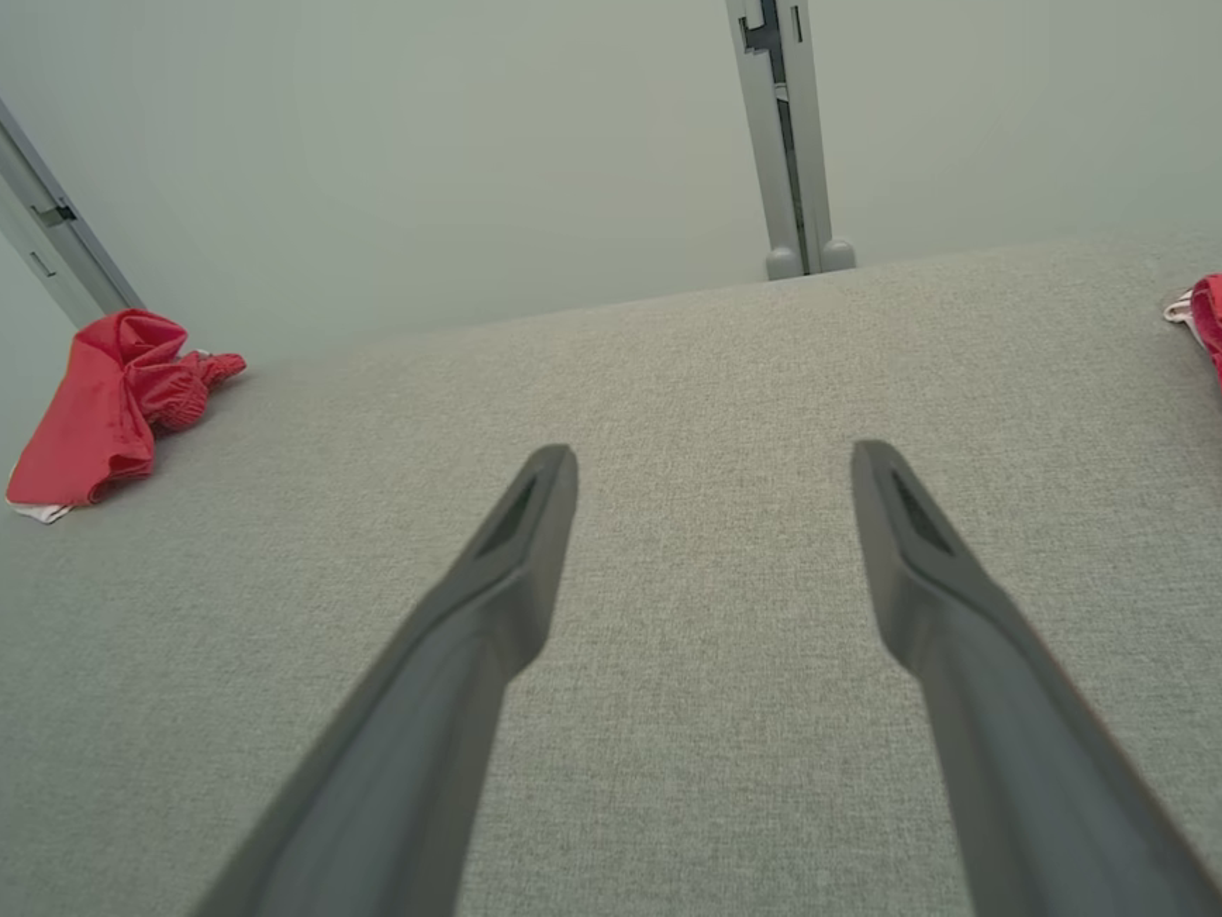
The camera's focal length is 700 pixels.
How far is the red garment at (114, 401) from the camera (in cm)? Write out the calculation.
Actual size ≈ 17.2 cm
Endpoints: (22, 503), (181, 328)
Size in pixels = √((181 - 22)² + (503 - 328)²) = 236 px
Depth = focal length × actual size / size in pixels = 700 × 17.2 / 236 = 51.0 cm
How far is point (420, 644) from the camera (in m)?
0.07
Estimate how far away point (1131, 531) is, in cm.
26.6
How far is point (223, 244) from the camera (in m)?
0.99
